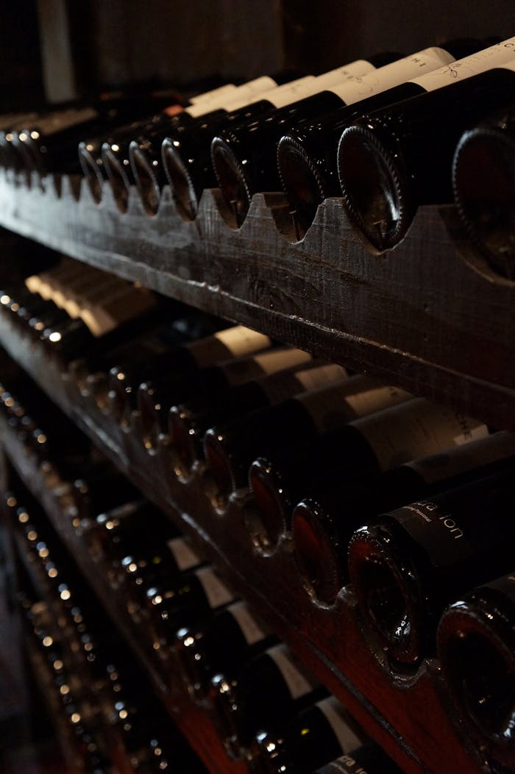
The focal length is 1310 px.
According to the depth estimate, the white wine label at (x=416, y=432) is 92 centimeters from the camera.
